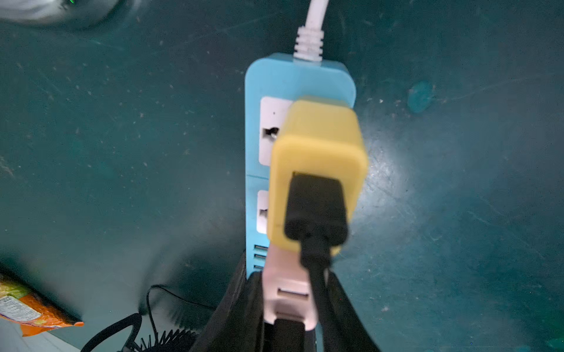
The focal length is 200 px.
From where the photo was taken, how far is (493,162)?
0.121 m

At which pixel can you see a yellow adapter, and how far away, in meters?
(317, 146), 0.061 meters

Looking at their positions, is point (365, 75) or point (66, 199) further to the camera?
point (66, 199)

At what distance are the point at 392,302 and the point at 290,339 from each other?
17.2 cm

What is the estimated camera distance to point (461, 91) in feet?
0.348

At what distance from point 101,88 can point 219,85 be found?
86 mm

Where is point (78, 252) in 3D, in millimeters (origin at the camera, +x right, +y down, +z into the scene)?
(-254, 91, 242)

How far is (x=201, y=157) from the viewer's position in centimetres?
15.1

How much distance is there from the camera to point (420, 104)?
0.112 m

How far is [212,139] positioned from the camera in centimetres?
14.3

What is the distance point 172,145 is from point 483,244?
9.71 inches

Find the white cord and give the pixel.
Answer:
(311,30)

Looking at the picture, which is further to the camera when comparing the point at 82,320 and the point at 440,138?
the point at 82,320

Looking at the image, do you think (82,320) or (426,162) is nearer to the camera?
(426,162)

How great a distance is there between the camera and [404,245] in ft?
0.535

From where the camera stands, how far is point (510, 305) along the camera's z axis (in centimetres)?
17.9

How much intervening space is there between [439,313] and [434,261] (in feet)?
0.250

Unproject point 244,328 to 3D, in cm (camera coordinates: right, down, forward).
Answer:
(-1.4, 4.8, 6.5)

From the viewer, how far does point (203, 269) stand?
0.220 meters
